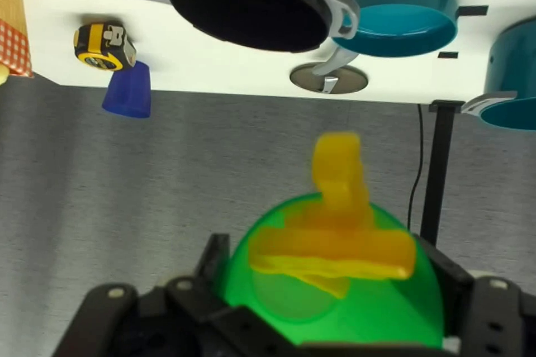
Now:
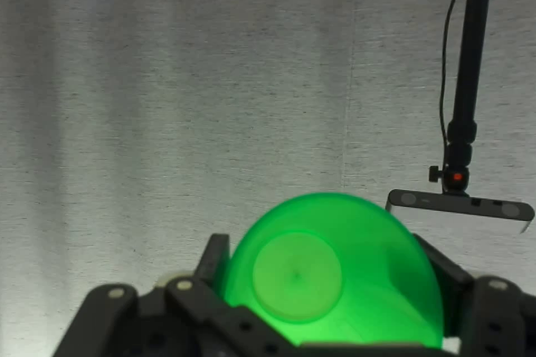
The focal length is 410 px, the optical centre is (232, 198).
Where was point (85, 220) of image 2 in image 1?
[67, 306]
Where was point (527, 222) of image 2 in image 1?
out of view
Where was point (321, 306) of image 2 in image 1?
moved
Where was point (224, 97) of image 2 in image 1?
[220, 210]
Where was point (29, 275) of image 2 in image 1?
out of view
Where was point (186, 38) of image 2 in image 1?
[194, 155]
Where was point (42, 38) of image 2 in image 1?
[65, 134]
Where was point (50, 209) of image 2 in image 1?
[34, 289]
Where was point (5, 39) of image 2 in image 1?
[31, 129]
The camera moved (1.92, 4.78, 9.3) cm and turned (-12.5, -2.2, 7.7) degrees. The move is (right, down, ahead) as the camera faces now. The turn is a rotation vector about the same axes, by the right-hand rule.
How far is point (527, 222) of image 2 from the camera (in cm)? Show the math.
Match in image 1: out of view, so can't triangulate
Depth by eye ≈ 48.3 cm
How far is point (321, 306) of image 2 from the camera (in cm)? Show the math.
Match in image 1: it moved, so can't triangulate
Depth by eye ≈ 13.8 cm
